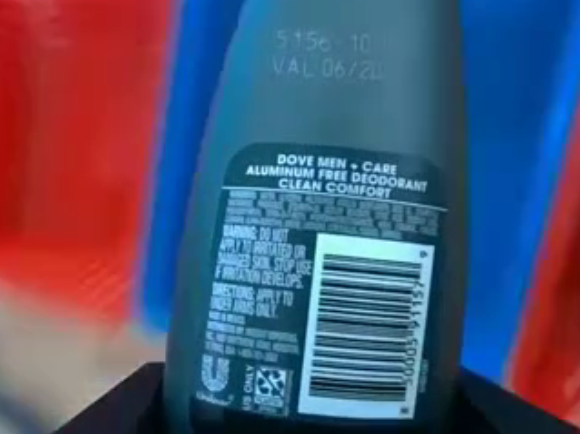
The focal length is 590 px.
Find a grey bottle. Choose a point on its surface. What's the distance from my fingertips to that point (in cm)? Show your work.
Where the fingertips would meet: pixel (306, 395), depth: about 10.9 cm
Grey bottle: pixel (315, 335), depth: about 7.6 cm
Ahead = object depth - fingertip depth = 7.6 - 10.9 = -3.3 cm
Right of the fingertips: about -0.2 cm
Down from the fingertips: about -1.3 cm
Straight-line distance = sqrt(ahead^2 + right^2 + down^2) = sqrt((-3.3)^2 + (-0.2)^2 + (-1.3)^2) = 3.6 cm
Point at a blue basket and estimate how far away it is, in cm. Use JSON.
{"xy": [530, 6], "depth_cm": 18.3}
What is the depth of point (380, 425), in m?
0.08
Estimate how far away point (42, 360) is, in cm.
29.1
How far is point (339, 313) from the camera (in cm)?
7.6
